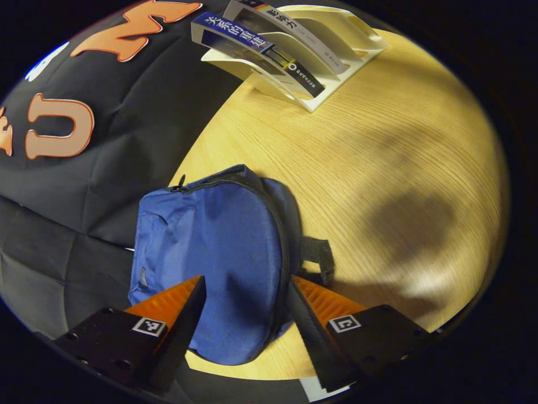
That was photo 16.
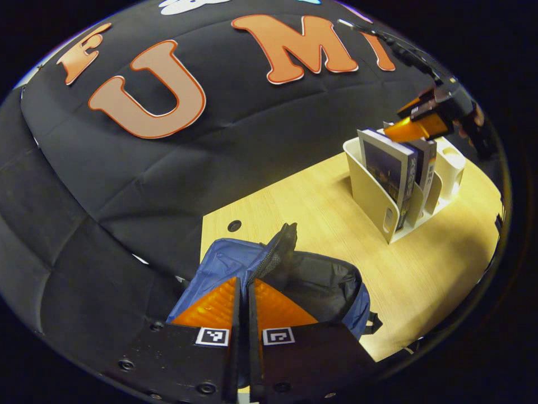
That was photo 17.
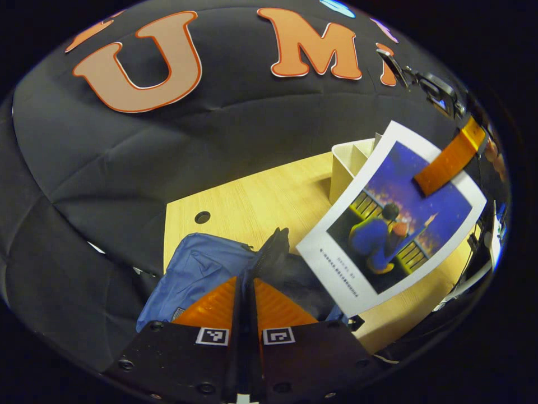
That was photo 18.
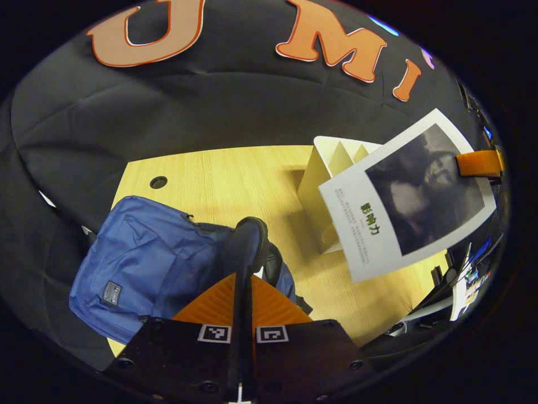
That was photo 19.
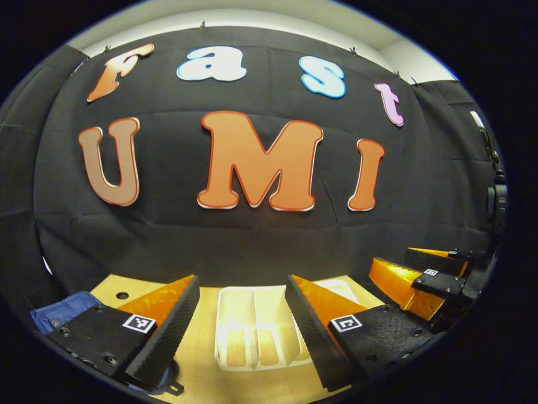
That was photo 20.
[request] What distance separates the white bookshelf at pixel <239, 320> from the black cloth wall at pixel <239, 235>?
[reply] roughly 0.306 m
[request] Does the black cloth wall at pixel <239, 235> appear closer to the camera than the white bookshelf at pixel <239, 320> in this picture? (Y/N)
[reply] N
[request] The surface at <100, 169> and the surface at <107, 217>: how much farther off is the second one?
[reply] roughly 0.066 m
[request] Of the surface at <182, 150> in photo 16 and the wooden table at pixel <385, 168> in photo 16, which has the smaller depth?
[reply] the wooden table at pixel <385, 168> in photo 16
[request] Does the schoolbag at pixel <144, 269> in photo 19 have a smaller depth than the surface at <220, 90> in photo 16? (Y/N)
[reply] Y
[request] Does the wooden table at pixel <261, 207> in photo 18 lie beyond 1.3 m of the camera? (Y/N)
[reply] N
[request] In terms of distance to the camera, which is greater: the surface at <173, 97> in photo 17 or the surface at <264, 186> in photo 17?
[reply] the surface at <264, 186> in photo 17
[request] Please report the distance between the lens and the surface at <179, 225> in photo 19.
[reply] roughly 0.310 m
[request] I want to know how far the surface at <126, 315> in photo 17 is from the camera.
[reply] roughly 0.322 m
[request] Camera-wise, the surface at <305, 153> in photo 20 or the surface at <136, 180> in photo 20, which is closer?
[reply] the surface at <136, 180> in photo 20
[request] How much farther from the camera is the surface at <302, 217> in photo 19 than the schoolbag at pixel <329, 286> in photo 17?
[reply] 0.166 m
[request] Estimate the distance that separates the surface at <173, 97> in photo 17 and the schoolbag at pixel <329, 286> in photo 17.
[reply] roughly 0.622 m
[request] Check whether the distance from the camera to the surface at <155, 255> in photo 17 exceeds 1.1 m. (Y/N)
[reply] N
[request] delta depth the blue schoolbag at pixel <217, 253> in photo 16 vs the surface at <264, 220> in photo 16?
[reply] roughly 0.028 m
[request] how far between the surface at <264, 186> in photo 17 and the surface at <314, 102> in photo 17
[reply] roughly 0.416 m
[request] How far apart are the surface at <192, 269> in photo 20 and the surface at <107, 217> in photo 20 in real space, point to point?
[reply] roughly 0.396 m
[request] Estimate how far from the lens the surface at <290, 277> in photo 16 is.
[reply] roughly 0.140 m
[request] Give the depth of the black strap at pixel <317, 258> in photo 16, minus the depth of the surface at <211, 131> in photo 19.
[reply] -0.340 m
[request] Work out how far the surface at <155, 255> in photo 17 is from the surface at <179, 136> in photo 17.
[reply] roughly 0.585 m
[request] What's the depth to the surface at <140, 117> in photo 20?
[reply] roughly 0.387 m
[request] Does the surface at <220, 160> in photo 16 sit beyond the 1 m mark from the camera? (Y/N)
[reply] N
